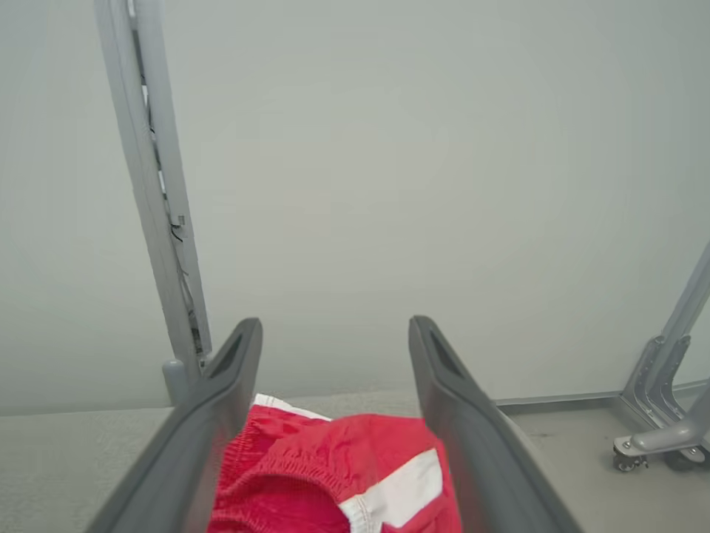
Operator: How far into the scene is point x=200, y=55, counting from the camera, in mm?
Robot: 453 mm
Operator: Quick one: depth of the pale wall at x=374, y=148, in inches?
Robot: 21.0 in
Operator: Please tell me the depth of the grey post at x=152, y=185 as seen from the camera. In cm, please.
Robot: 50.7 cm
